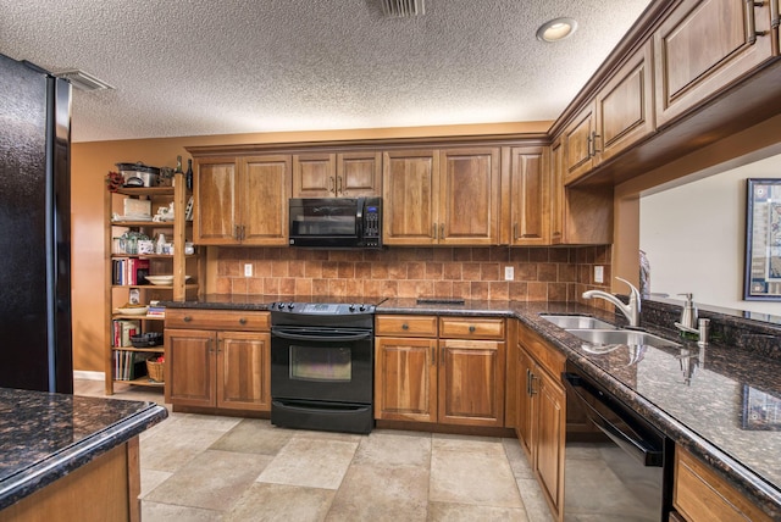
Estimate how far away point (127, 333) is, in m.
3.262
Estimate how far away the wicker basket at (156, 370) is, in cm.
316.8
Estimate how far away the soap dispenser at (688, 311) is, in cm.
160.5
